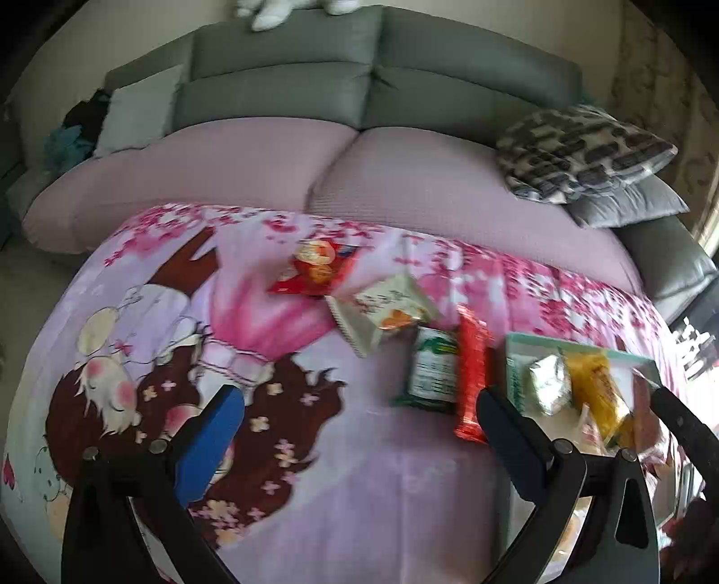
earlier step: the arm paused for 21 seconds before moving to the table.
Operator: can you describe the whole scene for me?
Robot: a table with a pink and purple cartoon-print cloth has several wrapped snacks on it, next to a light tray holding more packets. two dark grippers reach in from the bottom, one with a blue pad showing. behind the table there's a grey-green sofa with pinkish seat covers and some cushions.
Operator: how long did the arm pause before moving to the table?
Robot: it paused for 21 seconds.
Operator: How far away does the tray at pixel (517, 355) sit from the point where this was shot, in meters?
Robot: Roughly 0.224 m from the viewpoint.
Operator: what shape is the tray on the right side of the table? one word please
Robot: rectangular
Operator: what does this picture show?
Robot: it shows robot grippers over a cartoon-print tablecloth with snack packets and a tray on it, in front of a sofa.
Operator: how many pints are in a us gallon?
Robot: there are 8 pints in a us gallon.
